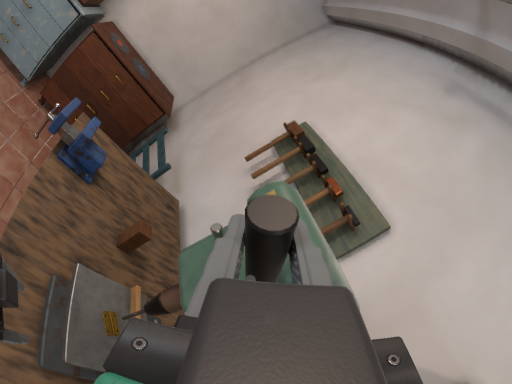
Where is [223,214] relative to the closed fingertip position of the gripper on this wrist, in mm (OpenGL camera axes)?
(-150, -73, -872)

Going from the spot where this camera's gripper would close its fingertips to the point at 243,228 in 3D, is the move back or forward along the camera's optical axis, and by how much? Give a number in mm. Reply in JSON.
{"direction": "back", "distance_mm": 23}

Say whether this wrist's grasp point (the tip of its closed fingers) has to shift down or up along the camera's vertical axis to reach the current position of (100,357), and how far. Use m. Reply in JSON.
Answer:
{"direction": "down", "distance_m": 0.266}

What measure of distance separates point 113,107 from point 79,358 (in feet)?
6.11

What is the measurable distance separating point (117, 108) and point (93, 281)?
1703 mm

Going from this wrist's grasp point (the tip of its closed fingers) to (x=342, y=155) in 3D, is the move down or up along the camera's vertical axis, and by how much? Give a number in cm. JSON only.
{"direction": "up", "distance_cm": 17.1}

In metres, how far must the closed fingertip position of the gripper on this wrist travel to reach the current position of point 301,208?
0.10

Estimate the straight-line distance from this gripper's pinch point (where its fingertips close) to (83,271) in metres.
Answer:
0.42

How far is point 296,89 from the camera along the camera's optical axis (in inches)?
54.73

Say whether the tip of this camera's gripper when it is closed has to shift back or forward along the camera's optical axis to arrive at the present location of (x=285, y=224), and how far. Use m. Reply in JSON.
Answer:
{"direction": "back", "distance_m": 0.045}

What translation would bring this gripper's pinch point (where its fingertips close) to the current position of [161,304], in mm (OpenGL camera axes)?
(-147, -141, -141)

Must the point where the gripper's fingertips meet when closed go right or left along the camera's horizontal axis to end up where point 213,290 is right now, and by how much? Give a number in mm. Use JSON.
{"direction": "left", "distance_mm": 17}

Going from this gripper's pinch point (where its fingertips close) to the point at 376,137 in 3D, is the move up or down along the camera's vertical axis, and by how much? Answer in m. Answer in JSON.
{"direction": "up", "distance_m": 0.247}

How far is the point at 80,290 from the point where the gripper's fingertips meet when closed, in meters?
0.41

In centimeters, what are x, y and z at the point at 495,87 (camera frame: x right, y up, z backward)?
(115.4, 50.4, -65.7)

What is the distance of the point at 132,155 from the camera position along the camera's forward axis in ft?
4.76

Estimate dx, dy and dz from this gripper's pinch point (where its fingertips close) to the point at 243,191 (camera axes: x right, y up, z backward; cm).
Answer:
(-6.4, 2.7, -89.7)

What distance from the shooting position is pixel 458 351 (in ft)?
1.14

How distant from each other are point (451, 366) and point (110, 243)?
1018 millimetres

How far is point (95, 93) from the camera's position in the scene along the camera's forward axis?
1.48 meters
